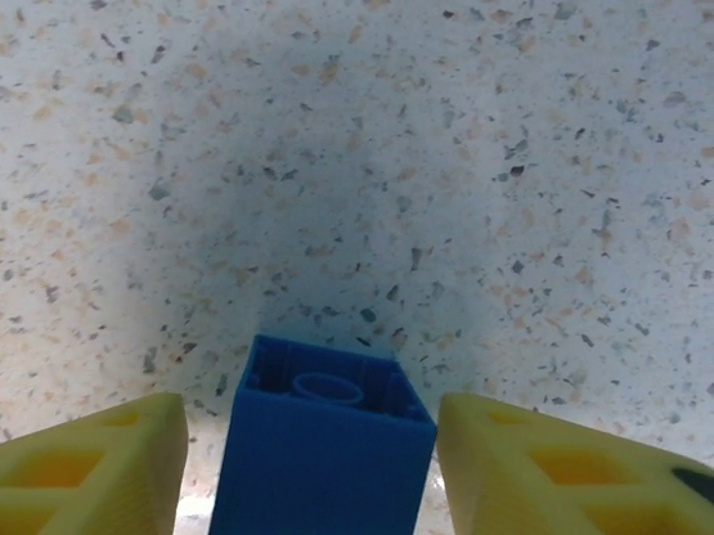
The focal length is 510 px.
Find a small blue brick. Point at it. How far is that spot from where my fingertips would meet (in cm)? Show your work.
Where the fingertips would meet: pixel (311, 418), depth ≈ 9.3 cm
Small blue brick: pixel (322, 458), depth ≈ 7.6 cm
Forward = object depth - fingertip depth = 7.6 - 9.3 = -1.7 cm
Right of the fingertips ≈ 0.1 cm
Down from the fingertips ≈ 0.0 cm
Total distance = sqrt(forward^2 + right^2 + down^2) = sqrt((-1.7)^2 + 0.1^2 + 0.0^2) = 1.7 cm
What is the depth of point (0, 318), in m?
0.107
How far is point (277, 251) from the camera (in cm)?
10.6
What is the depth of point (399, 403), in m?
0.091
